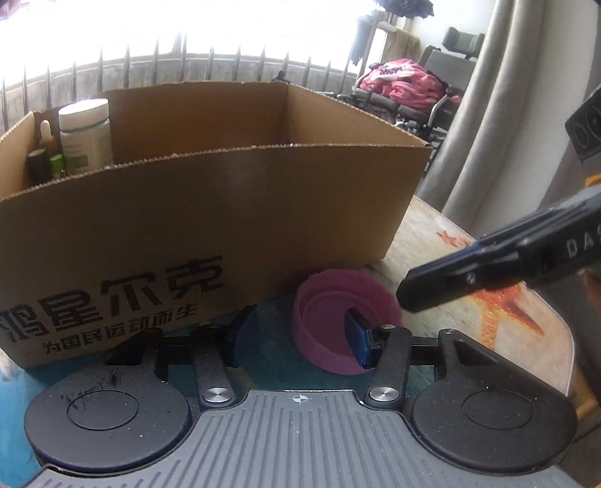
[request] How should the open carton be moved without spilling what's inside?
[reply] Keep it upright and level.
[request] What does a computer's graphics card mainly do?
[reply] It processes and renders the images shown on the screen.
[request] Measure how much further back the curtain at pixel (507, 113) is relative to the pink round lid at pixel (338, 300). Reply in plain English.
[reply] How much farther the curtain at pixel (507, 113) is than the pink round lid at pixel (338, 300) from the camera: 0.503 meters.
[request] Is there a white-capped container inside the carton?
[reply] Yes, a container with a white cap is standing inside the carton.
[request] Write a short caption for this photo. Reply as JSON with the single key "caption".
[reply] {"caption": "A gripper reaches toward a pink round object beside an open cardboard box on a table"}
